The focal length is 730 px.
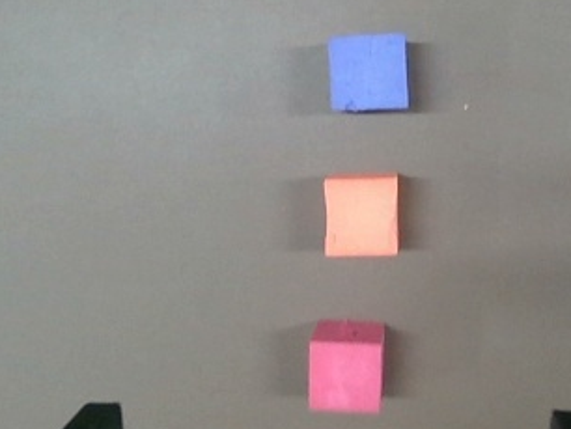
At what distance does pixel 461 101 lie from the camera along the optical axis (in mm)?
612

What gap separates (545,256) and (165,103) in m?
0.363

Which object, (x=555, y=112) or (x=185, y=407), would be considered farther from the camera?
(x=185, y=407)

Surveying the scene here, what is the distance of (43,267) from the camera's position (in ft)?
2.280

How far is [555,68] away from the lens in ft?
1.951

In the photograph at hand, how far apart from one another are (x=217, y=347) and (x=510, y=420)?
0.275 m

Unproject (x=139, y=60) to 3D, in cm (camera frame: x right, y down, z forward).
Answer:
(-12.7, -13.6, 65.3)

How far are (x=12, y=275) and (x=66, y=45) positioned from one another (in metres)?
0.215

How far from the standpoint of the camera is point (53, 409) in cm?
71.4

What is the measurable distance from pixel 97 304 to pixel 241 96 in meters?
0.233

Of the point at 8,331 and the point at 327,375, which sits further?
the point at 8,331

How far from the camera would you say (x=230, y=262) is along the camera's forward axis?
66.7 centimetres

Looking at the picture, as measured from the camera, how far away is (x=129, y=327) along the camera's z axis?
2.266 ft

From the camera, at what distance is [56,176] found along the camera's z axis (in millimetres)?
680

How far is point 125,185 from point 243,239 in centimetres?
11.6

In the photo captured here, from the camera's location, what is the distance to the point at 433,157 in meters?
0.624

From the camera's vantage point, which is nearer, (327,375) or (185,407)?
(327,375)

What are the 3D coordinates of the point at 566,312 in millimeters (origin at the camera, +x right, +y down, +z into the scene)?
(251, 88, 624)

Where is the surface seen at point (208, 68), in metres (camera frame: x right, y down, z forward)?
(-0.066, -0.129, 0.644)

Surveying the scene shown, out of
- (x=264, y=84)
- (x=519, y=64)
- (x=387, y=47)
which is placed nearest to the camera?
(x=387, y=47)

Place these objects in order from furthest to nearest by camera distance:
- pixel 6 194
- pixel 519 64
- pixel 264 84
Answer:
pixel 6 194 > pixel 264 84 > pixel 519 64

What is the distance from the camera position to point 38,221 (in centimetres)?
68.9

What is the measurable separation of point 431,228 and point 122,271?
0.283 metres
